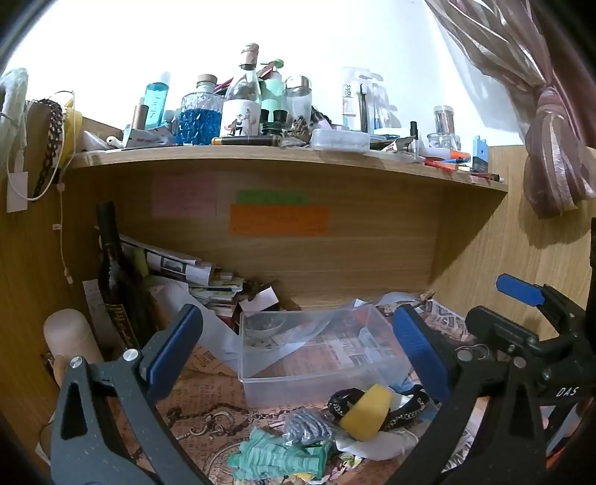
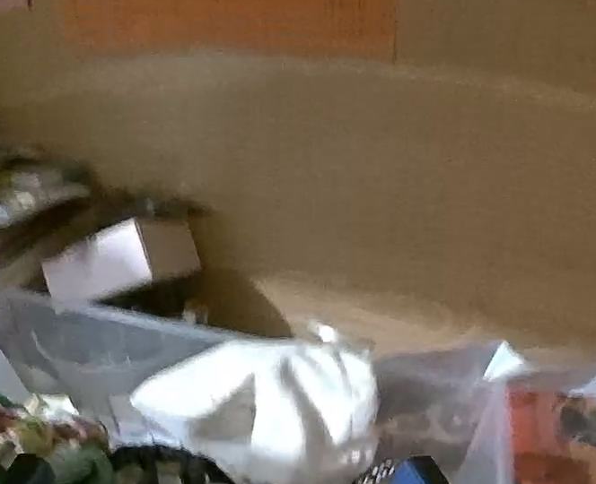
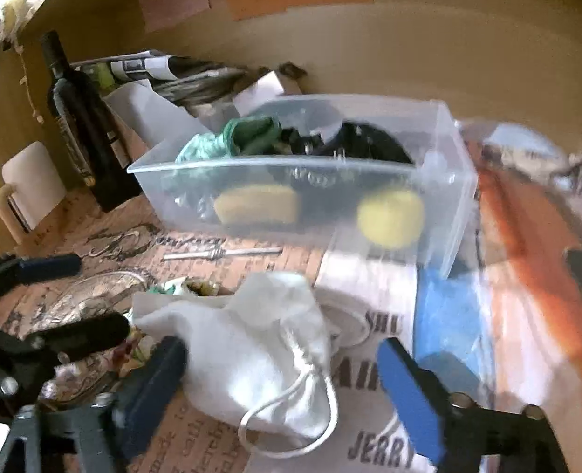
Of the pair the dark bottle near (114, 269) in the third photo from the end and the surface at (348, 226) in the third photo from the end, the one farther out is the surface at (348, 226) in the third photo from the end.
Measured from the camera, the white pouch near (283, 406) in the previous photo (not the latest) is 7.4 inches away.
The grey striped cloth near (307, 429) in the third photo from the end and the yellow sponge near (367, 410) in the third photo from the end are 2.7 inches apart.
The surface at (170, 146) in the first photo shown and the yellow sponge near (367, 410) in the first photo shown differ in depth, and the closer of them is the yellow sponge near (367, 410) in the first photo shown.
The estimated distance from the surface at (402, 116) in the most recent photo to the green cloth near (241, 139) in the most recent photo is 6.7 inches.
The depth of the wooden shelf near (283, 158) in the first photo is 9.4 inches.
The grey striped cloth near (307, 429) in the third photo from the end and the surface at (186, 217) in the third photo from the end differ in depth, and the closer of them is the grey striped cloth near (307, 429) in the third photo from the end.
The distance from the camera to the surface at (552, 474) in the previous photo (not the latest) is 11.0 inches.
